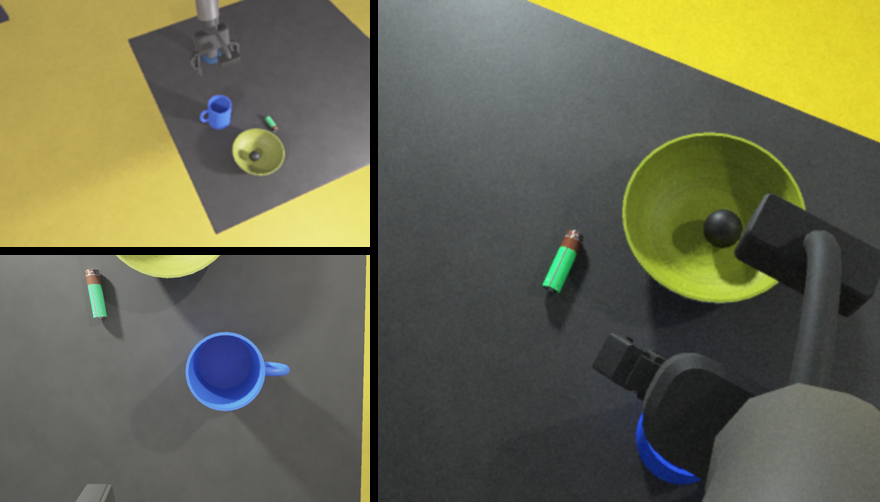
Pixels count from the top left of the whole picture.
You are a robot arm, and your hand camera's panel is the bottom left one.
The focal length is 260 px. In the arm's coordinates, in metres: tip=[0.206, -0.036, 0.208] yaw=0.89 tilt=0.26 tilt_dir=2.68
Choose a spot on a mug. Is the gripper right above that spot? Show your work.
Mug: pixel (228, 371)
Spot straight below the gripper: (230, 376)
Offset right in the image ~ -0.003 m
Offset up in the image ~ 0.007 m
Image right, in the arm's axes = (cos(yaw), sin(yaw)) = (cos(0.89), sin(0.89)) = (0.629, 0.777)
Image up, in the arm's axes = (-sin(yaw), cos(yaw)) = (-0.777, 0.629)
Move = offset right * image right + offset up * image up = -0.003 * (0.629, 0.777) + 0.007 * (-0.777, 0.629) = (-0.007, 0.002) m
New position = tip + move = (0.206, -0.036) + (-0.007, 0.002) = (0.199, -0.034) m
Length of the move = sqrt((-0.007)**2 + 0.002**2) = 0.007 m
Lined up (within 0.02 m)? 0.007 < 0.02, so yes
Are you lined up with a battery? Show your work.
Battery: pixel (96, 293)
Spot straight below the gripper: (230, 376)
Offset right in the image ~ -0.188 m
Offset up in the image ~ 0.119 m
Image right, in the arm's axes = (cos(yaw), sin(yaw)) = (cos(0.89), sin(0.89)) = (0.629, 0.777)
Image up, in the arm's axes = (-sin(yaw), cos(yaw)) = (-0.777, 0.629)
Move = offset right * image right + offset up * image up = -0.188 * (0.629, 0.777) + 0.119 * (-0.777, 0.629) = (-0.211, -0.071) m
New position = tip + move = (0.206, -0.036) + (-0.211, -0.071) = (-0.005, -0.107) m
Length of the move = sqrt((-0.211)**2 + (-0.071)**2) = 0.223 m
Lined up (within 0.02 m)? 0.223 >= 0.02, so no
